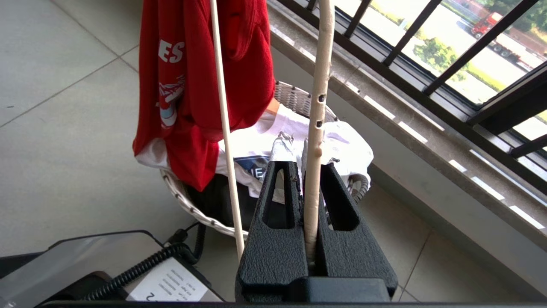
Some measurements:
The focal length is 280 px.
### distance from camera to the label seen at (x=169, y=284)? Report lengths in millimeters. Tell me briefly.
491 millimetres or so.

### How much distance separates the camera from the laundry basket seen at (x=188, y=205)? Report lengths in millimeters. Answer in a sentence.
Its depth is about 475 millimetres.

### Please verify whether the lens is less than 600 millimetres from the spot at pixel (x=484, y=155). True or false?
false

### depth from camera for the spot at pixel (x=22, y=220)
Report lengths in millimeters. Tell me briefly.
About 707 millimetres from the camera.

### Checking: how far is the spot at pixel (x=176, y=296) from my camera right now? Report lengths in millimeters. Tell me briefly.
Around 487 millimetres.

### Please verify whether the lens is less than 400 millimetres from the spot at pixel (x=111, y=139). True or false?
false

### What's the z-distance of the spot at pixel (x=59, y=280) from the camera? Report lengths in millimeters. Answer in a sentence.
It's about 472 millimetres away.

